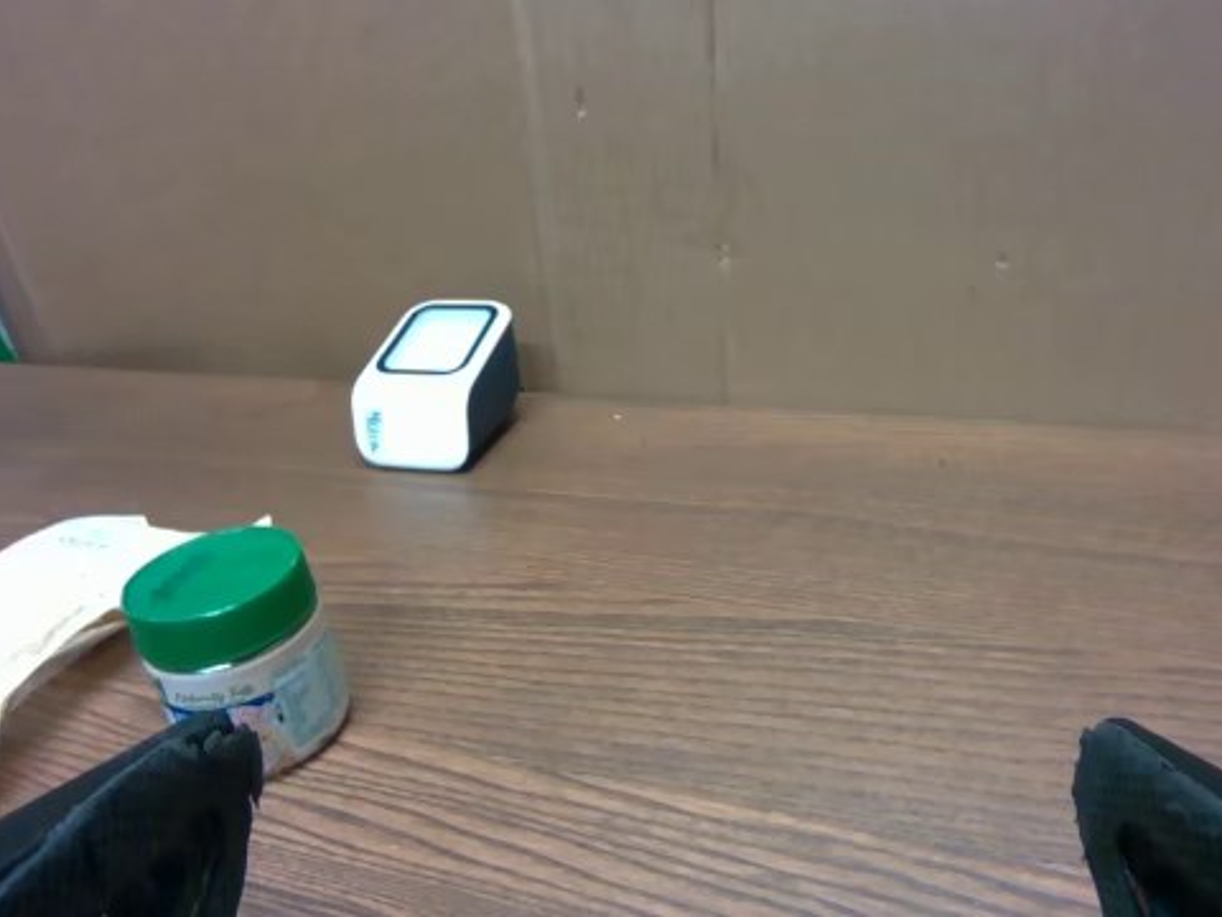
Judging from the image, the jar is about 10 centimetres long.
